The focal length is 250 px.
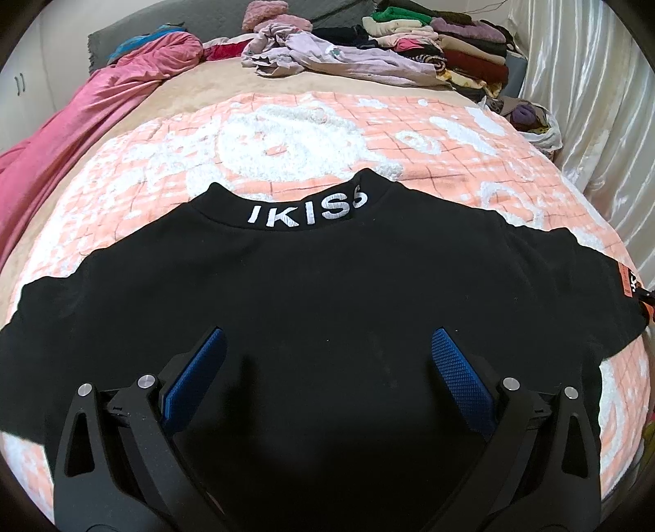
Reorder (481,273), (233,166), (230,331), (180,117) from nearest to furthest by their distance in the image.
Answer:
1. (230,331)
2. (481,273)
3. (233,166)
4. (180,117)

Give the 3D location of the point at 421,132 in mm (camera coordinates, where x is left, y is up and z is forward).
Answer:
(-141, 192, 325)

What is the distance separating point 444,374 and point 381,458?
52mm

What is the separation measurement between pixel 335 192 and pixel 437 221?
0.272 ft

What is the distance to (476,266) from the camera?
16.1cm

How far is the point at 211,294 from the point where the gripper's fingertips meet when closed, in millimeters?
72

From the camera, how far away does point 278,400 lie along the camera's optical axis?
108mm

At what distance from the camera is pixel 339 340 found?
130mm

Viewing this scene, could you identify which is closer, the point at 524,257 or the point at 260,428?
the point at 260,428

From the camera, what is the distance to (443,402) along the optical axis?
0.108m

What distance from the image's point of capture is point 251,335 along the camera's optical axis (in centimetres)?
12.8

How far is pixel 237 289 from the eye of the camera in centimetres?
14.3

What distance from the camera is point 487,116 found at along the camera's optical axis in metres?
0.447

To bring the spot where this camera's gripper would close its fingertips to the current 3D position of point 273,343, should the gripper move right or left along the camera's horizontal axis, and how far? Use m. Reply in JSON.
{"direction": "left", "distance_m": 0.028}

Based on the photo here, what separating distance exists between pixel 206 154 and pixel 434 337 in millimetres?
299

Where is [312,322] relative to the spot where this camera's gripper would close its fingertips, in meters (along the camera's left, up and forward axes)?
(0.008, 0.001, 0.005)

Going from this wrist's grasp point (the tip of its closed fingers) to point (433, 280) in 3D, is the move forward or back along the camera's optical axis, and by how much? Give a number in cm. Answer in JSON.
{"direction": "forward", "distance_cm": 2.4}

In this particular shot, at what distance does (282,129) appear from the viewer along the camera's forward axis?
11.64 inches

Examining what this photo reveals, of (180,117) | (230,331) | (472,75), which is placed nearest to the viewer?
(230,331)

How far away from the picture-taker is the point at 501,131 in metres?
0.397

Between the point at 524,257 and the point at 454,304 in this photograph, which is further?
the point at 524,257

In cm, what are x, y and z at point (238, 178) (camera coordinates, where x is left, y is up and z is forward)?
(8.8, 8.1, 23.1)

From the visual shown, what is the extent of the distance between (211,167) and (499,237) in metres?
0.293

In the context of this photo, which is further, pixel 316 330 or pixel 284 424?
pixel 316 330

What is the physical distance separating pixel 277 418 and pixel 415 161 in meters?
0.281

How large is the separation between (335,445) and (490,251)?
0.565ft

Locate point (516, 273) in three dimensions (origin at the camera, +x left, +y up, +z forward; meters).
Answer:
(-0.148, -0.011, 0.157)
